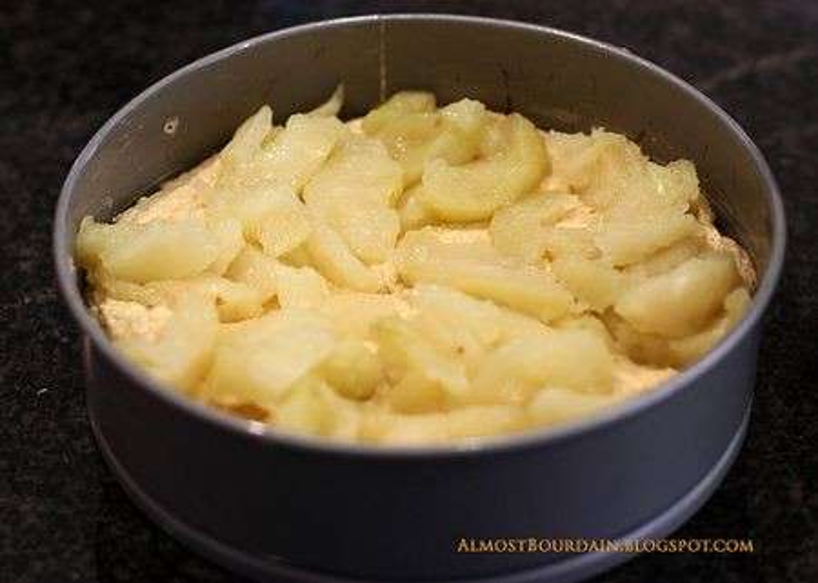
Measured along its longest side, the golden apple piece at [480, 273] is about 56mm.
Looking through the camera, the golden apple piece at [480, 273] is about 581mm away.
